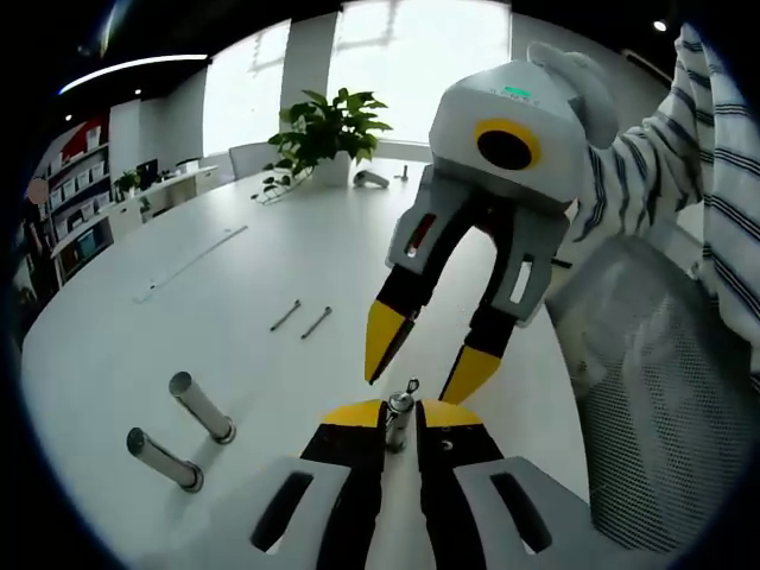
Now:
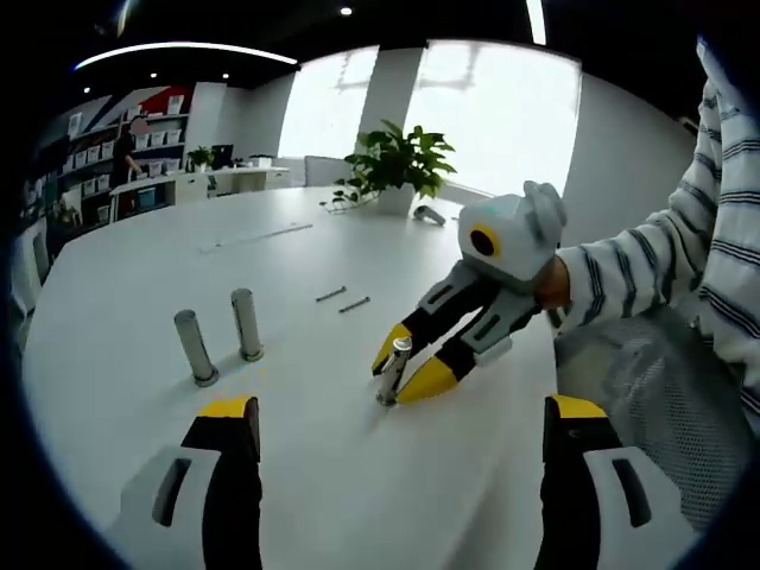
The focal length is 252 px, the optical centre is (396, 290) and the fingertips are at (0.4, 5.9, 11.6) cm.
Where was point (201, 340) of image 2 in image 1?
[165, 452]
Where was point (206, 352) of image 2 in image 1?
[175, 459]
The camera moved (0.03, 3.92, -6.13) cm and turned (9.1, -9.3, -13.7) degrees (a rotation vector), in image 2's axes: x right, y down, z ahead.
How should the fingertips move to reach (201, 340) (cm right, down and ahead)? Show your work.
Match in image 1: (165, 452)
Lens distortion: too large to triangulate
Depth ≈ 15.1 cm
Right of the camera ≈ -15.3 cm
Down from the camera ≈ 3.9 cm
From the fingertips = (right, down, depth) − fingertips = (-15.3, 3.9, 15.1) − (0.4, 5.9, 11.6) = (-15.7, -2.0, 3.5) cm
Is that point where the fingertips would close? no
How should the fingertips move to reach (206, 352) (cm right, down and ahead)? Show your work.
Match in image 1: (175, 459)
Lens distortion: too large to triangulate
Depth ≈ 15.7 cm
Right of the camera ≈ -15.6 cm
Down from the camera ≈ 5.0 cm
From the fingertips = (right, down, depth) − fingertips = (-15.6, 5.0, 15.7) − (0.4, 5.9, 11.6) = (-16.0, -0.9, 4.1) cm
Is that point where the fingertips would close? no
